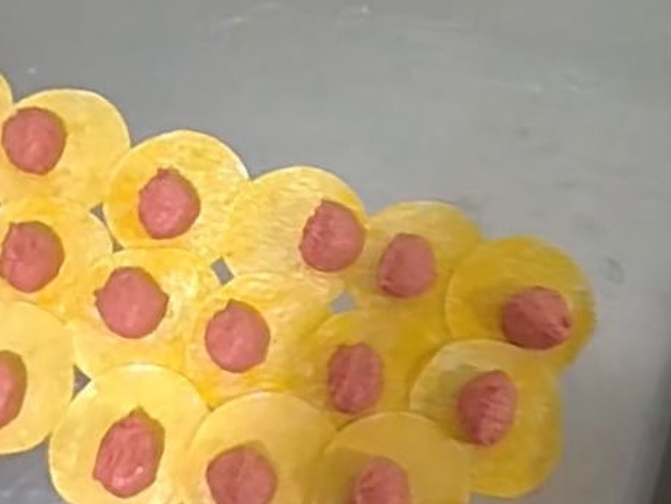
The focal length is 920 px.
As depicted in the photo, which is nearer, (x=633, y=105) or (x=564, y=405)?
(x=564, y=405)

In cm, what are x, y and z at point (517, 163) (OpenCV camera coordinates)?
(10.8, -5.2, 54.2)

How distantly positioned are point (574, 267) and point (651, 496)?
133mm

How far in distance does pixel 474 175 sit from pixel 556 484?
18.6cm

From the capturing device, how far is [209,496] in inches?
19.24

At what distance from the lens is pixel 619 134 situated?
53.8 cm

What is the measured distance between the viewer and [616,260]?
1.692 ft

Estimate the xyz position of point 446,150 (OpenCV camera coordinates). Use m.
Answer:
(0.067, -0.061, 0.550)

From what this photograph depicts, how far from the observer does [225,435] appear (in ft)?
1.633

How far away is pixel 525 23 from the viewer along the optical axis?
566 mm

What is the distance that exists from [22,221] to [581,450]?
341 mm

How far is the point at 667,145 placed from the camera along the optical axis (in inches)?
21.10

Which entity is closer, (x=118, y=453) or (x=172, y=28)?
(x=118, y=453)

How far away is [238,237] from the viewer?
0.536m

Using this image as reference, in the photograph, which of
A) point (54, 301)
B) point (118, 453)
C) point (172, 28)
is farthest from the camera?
point (172, 28)

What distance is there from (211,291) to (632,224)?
9.64 inches

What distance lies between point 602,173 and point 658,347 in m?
0.107

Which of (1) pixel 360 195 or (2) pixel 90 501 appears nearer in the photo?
(2) pixel 90 501

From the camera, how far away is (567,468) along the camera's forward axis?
1.571ft

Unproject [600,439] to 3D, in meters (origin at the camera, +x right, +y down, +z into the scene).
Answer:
(0.143, 0.101, 0.481)

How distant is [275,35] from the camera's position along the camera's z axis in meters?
0.574

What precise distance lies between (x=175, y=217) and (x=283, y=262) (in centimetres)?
6.5

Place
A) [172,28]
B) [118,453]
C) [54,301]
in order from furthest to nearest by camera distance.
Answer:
[172,28]
[54,301]
[118,453]
